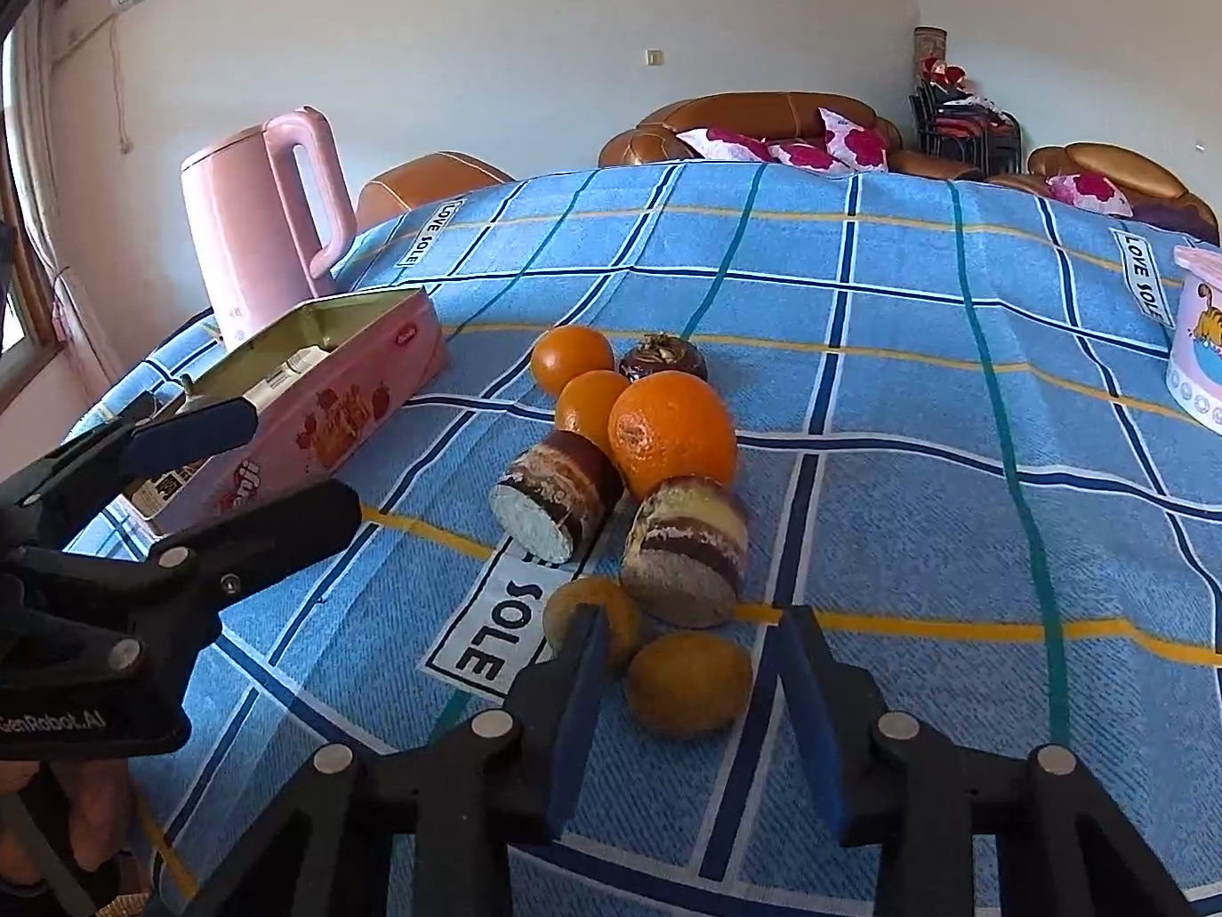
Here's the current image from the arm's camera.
> If sunlight bounced off a mirror at the brown fruit at 690,683 and landed on the pink kettle at 265,261, which way in the frame would the reflected light travel, right or left?
[1] right [2] left
[2] left
> Which would survive longer if the image were gradually cropped from the left: the pink kettle at 265,261 or the brown fruit at 690,683?
[1] the pink kettle [2] the brown fruit
[2] the brown fruit
